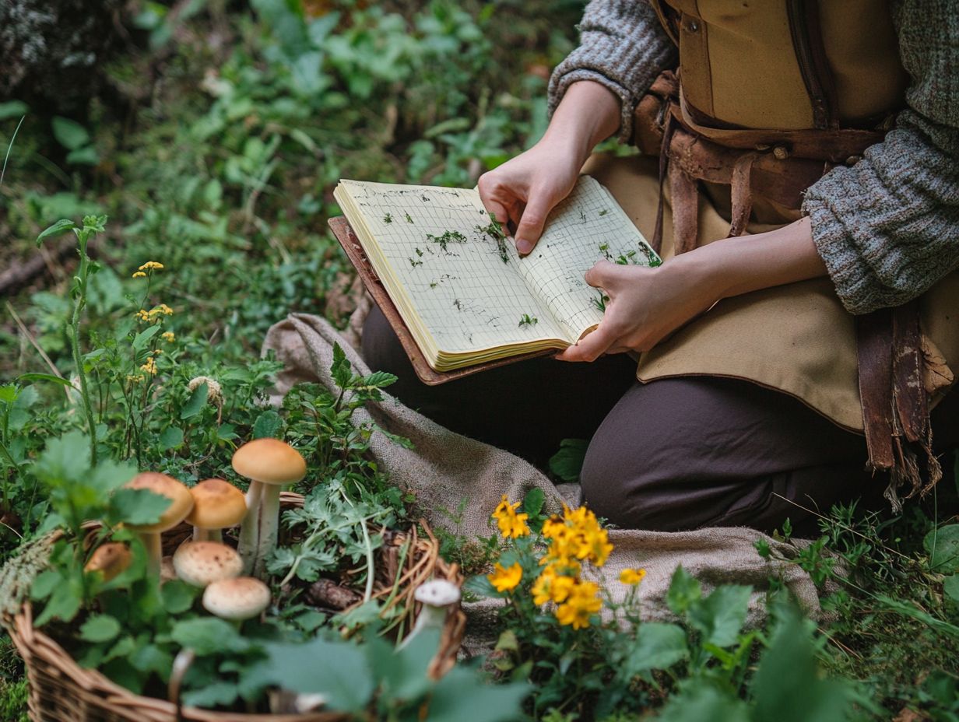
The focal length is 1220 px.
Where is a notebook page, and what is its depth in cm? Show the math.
Location: (447, 267)
Edges: (342, 180), (528, 341)
Apparent size = sqrt((528 - 342)**2 + (341 - 180)**2) = 246 px
Real size ~ 21.0 cm
Distance from the camera = focal length * real size / apparent size = 1220 * 21.0 / 246 = 104.1 cm
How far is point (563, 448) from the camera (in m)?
1.165
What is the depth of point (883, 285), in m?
0.985
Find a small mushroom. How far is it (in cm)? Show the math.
Location: (264, 495)
Edges: (253, 576), (272, 439)
Apparent size = sqrt((272 - 253)**2 + (576 - 439)**2) = 138 px
Real size ~ 9.9 cm
Distance from the camera = focal length * real size / apparent size = 1220 * 9.9 / 138 = 87.5 cm
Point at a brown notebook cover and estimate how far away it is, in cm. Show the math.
Location: (398, 321)
Edges: (329, 222), (475, 373)
Apparent size = sqrt((475 - 329)**2 + (373 - 222)**2) = 210 px
Real size ~ 17.8 cm
Distance from the camera = focal length * real size / apparent size = 1220 * 17.8 / 210 = 103.4 cm
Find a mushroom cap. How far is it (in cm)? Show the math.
Location: (269, 462)
Edges: (233, 457), (305, 467)
Apparent size = sqrt((305 - 233)**2 + (467 - 457)**2) = 73 px
Real size ~ 5.1 cm
Distance from the camera = focal length * real size / apparent size = 1220 * 5.1 / 73 = 85.2 cm
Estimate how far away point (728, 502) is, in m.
1.030
